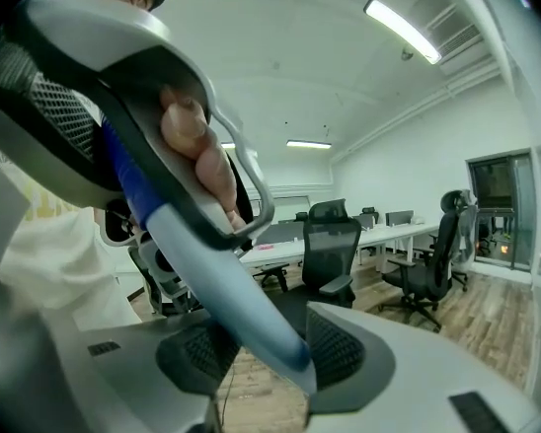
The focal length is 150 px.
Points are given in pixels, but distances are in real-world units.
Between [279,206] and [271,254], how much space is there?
378.7 cm

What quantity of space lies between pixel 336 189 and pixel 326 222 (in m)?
4.389

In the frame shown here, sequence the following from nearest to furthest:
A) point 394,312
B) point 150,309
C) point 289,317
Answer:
point 289,317
point 394,312
point 150,309

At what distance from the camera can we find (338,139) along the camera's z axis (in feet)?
14.319

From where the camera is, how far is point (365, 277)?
2.273 metres

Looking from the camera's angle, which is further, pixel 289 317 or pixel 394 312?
pixel 394 312

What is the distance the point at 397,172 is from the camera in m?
2.789

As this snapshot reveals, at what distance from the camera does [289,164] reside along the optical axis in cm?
517.9

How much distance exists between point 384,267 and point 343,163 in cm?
359.8

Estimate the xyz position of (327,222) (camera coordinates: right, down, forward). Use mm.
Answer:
(492, 47, 1251)

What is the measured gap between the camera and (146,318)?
154.3 centimetres

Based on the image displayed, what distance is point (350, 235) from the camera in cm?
105.1

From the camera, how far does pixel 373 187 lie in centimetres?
353.8

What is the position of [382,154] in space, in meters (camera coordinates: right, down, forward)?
(2.758, -1.599, 3.114)

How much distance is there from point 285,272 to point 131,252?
265.6 centimetres

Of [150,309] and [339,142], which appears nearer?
[150,309]

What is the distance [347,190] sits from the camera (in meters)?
4.531

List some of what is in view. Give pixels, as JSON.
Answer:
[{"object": "pale pole", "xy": [220, 285]}]
